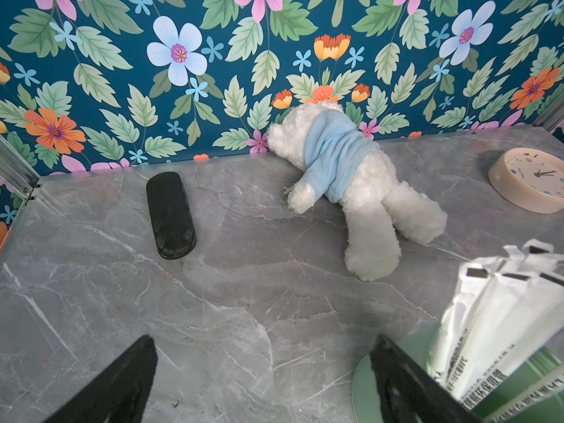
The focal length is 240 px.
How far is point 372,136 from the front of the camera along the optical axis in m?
0.547

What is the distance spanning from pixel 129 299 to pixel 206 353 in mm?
134

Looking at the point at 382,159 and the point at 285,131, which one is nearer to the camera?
the point at 382,159

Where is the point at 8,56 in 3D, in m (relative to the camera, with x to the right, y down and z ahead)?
(-0.390, -0.208, 0.313)

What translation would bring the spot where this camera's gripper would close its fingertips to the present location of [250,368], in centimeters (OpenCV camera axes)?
(-3.4, 12.9, 19.1)

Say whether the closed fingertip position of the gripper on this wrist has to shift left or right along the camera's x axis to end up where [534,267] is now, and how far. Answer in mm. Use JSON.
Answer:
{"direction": "right", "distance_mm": 142}

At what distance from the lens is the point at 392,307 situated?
0.341 m

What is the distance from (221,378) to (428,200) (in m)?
0.376

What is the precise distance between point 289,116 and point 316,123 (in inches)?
2.15

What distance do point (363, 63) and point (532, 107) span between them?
46.8 centimetres

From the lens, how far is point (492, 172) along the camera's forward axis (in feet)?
1.609

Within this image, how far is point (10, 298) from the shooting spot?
0.310m

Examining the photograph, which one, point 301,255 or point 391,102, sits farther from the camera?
point 391,102

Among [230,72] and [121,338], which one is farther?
[230,72]

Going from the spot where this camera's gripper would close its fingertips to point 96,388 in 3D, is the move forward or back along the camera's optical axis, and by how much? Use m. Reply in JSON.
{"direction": "back", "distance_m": 0.031}

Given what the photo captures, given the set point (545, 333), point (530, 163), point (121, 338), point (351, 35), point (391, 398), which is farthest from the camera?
point (530, 163)

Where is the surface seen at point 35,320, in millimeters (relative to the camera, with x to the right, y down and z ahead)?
(-333, 138, 297)

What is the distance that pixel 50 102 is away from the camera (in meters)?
0.363

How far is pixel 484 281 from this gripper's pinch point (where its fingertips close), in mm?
123

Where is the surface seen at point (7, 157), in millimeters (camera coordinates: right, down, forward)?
(-500, -92, 398)

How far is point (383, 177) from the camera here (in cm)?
35.2

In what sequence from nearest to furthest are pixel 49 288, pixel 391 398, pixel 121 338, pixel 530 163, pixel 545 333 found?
pixel 391 398
pixel 545 333
pixel 121 338
pixel 49 288
pixel 530 163

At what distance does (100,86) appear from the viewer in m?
0.364

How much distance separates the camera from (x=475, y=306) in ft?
0.464

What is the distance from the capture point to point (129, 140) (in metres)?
0.435

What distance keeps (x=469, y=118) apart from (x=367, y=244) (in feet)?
1.521

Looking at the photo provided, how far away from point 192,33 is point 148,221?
0.286 meters
